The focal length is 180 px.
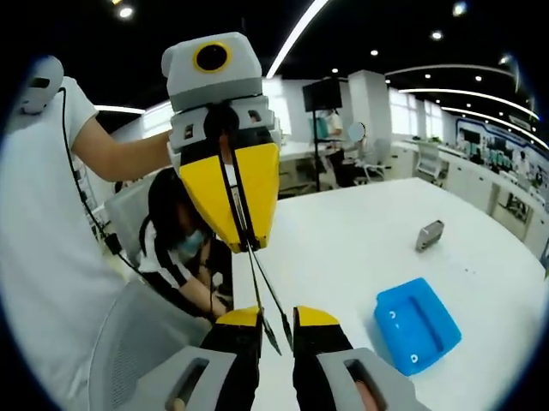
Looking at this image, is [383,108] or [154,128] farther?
[154,128]

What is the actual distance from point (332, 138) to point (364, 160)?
2.094 feet

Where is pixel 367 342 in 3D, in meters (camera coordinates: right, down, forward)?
(0.157, 0.212, 0.232)

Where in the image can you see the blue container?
(417,330)

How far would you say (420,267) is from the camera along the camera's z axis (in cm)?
34.1

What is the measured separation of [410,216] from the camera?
547 mm

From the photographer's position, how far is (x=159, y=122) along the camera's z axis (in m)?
3.405

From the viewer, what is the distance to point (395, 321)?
0.246 metres

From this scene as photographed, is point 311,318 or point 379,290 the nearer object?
point 311,318

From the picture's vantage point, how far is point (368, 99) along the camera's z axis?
9.538 ft

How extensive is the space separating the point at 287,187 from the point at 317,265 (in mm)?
2740

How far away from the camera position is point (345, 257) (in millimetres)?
436

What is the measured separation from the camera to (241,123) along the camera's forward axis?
0.117 meters

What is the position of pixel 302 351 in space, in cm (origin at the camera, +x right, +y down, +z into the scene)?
(1.1, 5.5, 6.1)

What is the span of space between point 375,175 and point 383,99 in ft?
8.639

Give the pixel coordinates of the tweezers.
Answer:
[252,265]

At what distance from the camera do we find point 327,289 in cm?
35.8

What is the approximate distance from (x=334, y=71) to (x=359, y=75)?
2.055 ft

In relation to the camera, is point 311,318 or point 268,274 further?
point 268,274
